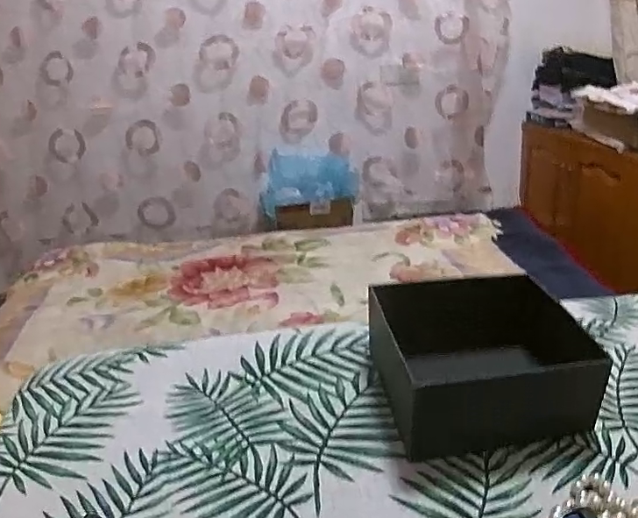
Seen from the camera, the spot at pixel (357, 8) lies at a depth of 2.02 meters.
Comparing the spot at pixel (322, 164) with the spot at pixel (109, 286), the object at greater depth is the spot at pixel (322, 164).
The range from the camera to the spot at pixel (603, 264) is 1.82 meters.
Between the spot at pixel (608, 514) and the spot at pixel (484, 198), the nearer to the camera turns out to be the spot at pixel (608, 514).
Seen from the camera, the spot at pixel (305, 61) lies at a depth of 2.08 meters.
The distance separating the spot at pixel (603, 264) and the spot at pixel (484, 198) is roughly 0.66 meters.
A string stretched from the spot at pixel (305, 61) to the spot at pixel (109, 286) would measure 1.27 meters.
